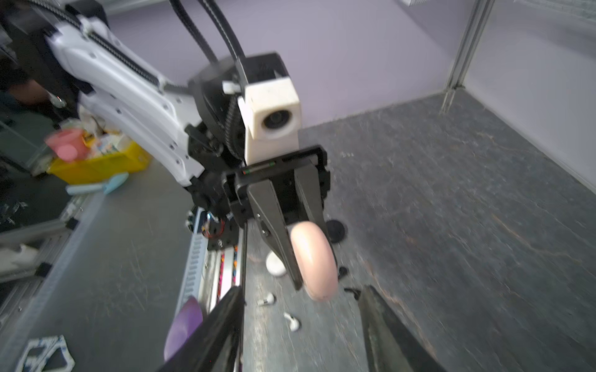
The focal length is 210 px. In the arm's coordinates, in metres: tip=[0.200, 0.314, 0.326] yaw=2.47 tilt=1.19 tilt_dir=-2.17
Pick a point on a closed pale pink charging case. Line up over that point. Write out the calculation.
Closed pale pink charging case: pixel (314, 260)
Going straight down, the gripper lands at: (336, 350)
Gap right in the picture ~ 0.004 m
Gap up in the picture ~ 0.025 m
Picture right, in the arm's axes = (cos(yaw), sin(yaw)) = (cos(2.47), sin(2.47)) = (-0.783, 0.622)
Picture up, in the arm's axes = (-sin(yaw), cos(yaw)) = (-0.622, -0.783)
Move = gap right * picture right + gap up * picture up = 0.004 * (-0.783, 0.622) + 0.025 * (-0.622, -0.783) = (-0.019, -0.017) m
New position = tip + move = (0.200, 0.314) + (-0.019, -0.017) = (0.181, 0.297) m
Distance to move = sqrt((-0.019)**2 + (-0.017)**2) = 0.025 m
Lined up before moving (within 0.02 m)? 0.025 >= 0.02, so no
